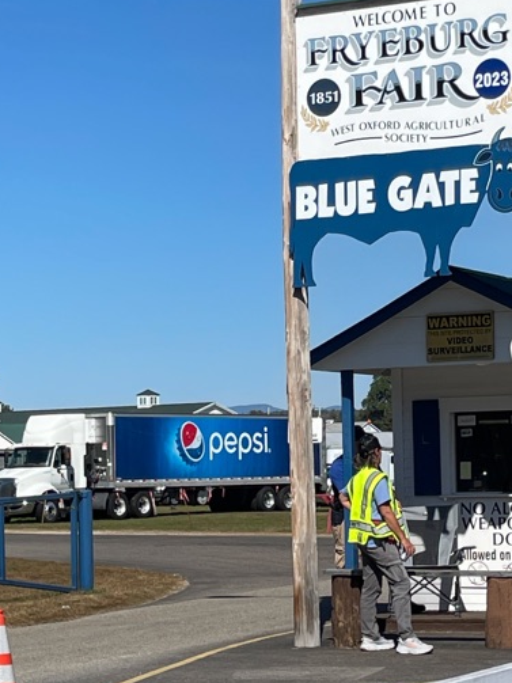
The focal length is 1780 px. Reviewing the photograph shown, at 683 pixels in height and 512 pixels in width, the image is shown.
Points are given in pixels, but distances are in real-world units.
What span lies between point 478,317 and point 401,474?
2559mm

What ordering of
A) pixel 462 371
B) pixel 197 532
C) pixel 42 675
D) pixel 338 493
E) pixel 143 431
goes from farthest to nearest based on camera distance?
pixel 143 431 > pixel 197 532 > pixel 338 493 > pixel 462 371 > pixel 42 675

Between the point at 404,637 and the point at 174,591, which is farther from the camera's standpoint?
the point at 174,591

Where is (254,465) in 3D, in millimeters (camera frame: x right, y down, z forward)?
(-33, 3682, 53102)

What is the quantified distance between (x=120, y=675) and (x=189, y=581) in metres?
11.9

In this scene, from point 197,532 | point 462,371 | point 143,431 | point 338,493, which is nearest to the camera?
point 462,371

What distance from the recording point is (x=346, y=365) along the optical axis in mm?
18670

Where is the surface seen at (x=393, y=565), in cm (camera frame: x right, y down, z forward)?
(119, 194, 1541)

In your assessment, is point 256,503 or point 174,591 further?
point 256,503

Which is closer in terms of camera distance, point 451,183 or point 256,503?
point 451,183

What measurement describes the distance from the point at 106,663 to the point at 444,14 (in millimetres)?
6426

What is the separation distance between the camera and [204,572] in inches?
1115

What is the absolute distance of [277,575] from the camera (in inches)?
1091

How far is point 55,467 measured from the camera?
51152mm

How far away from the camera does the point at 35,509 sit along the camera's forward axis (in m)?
54.2

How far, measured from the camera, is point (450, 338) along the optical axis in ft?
59.4

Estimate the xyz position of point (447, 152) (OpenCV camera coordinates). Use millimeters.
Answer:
(1691, -1667, 15606)

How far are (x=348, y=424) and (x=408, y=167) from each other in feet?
12.4

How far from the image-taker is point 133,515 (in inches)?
1999

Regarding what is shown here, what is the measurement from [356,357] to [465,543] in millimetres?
2259

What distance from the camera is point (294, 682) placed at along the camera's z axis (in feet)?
44.8

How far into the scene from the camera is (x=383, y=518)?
1519 centimetres

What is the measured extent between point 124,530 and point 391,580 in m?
28.8
